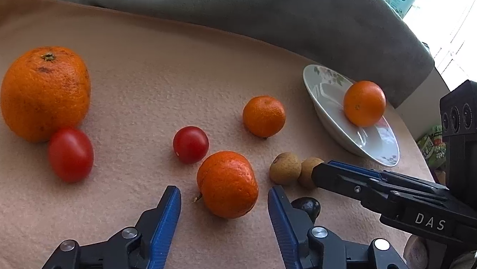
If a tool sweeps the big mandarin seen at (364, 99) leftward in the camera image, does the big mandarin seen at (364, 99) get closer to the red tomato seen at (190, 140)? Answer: Yes.
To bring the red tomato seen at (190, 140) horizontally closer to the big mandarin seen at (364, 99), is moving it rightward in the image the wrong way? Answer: No.
